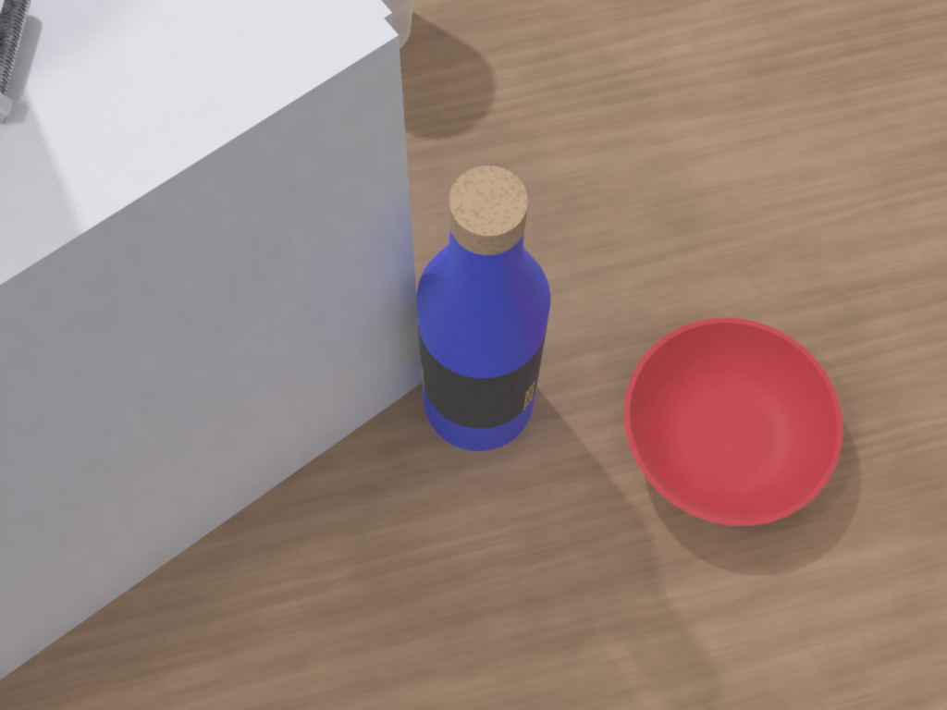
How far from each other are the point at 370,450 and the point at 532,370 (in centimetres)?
12.6

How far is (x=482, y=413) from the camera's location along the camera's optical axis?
64.5 centimetres

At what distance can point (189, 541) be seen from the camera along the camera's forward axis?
26.69 inches

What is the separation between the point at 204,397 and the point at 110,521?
87 millimetres

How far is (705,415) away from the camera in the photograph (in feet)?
2.329

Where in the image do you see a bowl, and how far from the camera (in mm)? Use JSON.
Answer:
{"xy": [733, 422], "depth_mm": 709}

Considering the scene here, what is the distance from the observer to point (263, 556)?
68.3 centimetres

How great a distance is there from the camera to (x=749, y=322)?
700 mm

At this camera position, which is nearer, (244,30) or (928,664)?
(244,30)

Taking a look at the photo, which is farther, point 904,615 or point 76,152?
point 904,615

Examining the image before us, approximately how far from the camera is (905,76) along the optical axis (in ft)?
2.601

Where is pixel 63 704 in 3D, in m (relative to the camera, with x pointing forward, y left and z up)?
(0.656, 0.204, -0.174)

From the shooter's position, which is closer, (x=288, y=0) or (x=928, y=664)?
(x=288, y=0)

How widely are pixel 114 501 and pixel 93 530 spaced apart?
2.2 cm

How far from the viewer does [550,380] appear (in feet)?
2.363

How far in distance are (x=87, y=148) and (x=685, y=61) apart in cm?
47.8

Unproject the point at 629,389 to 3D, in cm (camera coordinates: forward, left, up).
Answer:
(68.6, -8.1, -1.8)

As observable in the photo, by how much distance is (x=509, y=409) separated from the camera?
650mm
